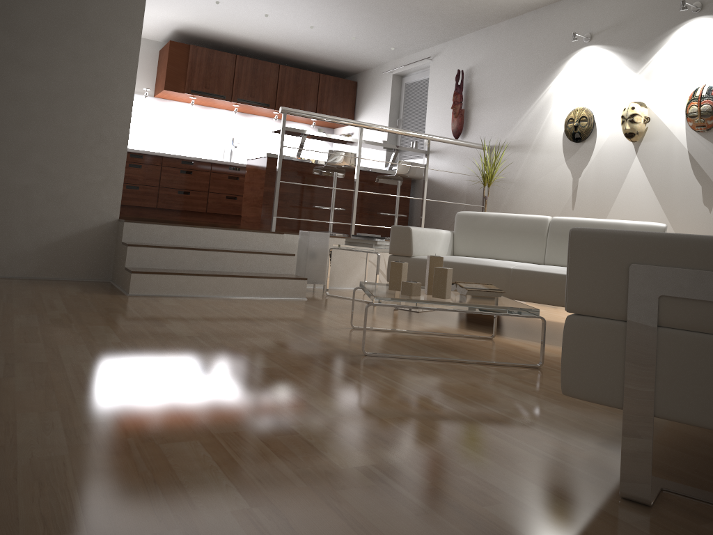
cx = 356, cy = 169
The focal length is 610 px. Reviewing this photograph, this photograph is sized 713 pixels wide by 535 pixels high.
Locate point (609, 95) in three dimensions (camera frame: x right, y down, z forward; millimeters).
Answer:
(2104, -622, 5069)

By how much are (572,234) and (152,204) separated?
6709mm

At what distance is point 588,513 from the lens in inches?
48.4

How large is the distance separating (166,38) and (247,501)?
7635mm

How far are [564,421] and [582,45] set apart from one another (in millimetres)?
4212

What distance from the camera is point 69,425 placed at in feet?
4.79

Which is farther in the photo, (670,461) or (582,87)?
(582,87)

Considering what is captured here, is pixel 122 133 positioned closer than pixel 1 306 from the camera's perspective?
No

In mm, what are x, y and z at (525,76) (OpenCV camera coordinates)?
(1648, -913, 5951)

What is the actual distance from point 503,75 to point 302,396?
4.94 metres

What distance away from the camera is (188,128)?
832cm

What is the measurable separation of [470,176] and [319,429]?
5100 millimetres

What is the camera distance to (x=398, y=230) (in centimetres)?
418

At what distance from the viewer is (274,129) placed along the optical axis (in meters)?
6.44

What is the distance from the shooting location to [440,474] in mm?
1364

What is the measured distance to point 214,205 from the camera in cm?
782

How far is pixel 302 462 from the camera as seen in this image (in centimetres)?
136

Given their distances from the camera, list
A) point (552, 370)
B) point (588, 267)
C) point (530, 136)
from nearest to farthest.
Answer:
1. point (588, 267)
2. point (552, 370)
3. point (530, 136)

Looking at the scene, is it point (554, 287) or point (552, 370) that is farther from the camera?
point (554, 287)

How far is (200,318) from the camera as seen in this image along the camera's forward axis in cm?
317

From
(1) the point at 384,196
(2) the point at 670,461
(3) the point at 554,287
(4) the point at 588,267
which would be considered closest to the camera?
(4) the point at 588,267

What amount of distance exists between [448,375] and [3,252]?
323cm

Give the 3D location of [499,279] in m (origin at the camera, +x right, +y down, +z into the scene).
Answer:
(0.87, 0.67, 3.72)
